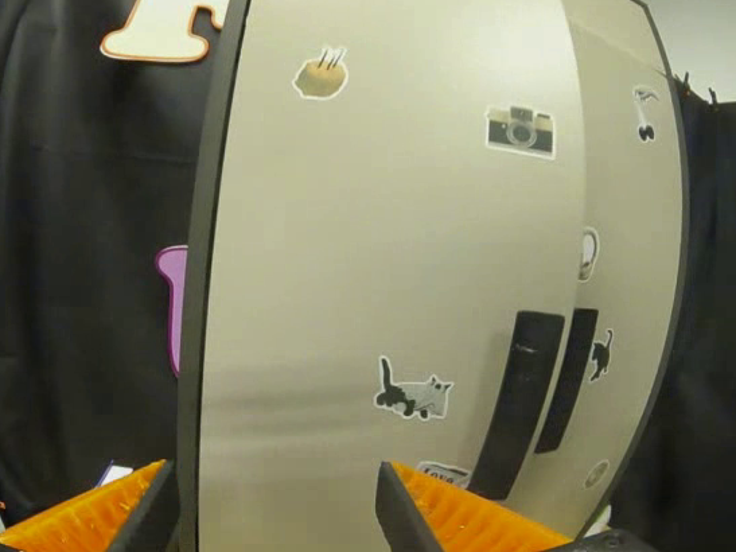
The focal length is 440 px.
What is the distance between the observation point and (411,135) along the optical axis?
11.67 inches

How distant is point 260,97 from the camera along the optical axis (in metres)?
0.275

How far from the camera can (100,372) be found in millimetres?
578

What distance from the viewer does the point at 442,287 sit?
1.012 ft

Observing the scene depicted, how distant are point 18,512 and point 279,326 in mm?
744

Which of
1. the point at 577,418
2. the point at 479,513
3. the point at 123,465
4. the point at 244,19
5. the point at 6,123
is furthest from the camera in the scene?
the point at 123,465

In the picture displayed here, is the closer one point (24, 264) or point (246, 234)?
point (246, 234)

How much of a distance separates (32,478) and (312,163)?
758mm

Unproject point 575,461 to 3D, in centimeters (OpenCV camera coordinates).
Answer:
(22.5, 21.0, 37.2)

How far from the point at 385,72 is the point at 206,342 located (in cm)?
26.0

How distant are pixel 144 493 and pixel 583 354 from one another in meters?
0.308

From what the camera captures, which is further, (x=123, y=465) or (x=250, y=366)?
(x=123, y=465)

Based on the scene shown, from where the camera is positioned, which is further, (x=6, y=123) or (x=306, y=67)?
(x=6, y=123)

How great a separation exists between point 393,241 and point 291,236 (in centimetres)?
7.1

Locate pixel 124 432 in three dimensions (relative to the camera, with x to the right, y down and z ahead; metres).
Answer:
(-0.401, 0.307, 0.599)

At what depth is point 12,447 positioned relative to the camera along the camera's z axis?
1.575 ft

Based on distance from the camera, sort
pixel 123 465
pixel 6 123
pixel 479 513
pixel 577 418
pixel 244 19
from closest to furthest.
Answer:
pixel 479 513, pixel 244 19, pixel 577 418, pixel 6 123, pixel 123 465

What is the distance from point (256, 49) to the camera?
0.891 feet

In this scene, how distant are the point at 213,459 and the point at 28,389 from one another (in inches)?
18.92

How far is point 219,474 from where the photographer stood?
287 mm

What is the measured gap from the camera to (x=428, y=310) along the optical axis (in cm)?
30.8

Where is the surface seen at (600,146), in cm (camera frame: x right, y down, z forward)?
(22.7, -13.6, 34.9)

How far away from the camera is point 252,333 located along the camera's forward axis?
0.285 metres
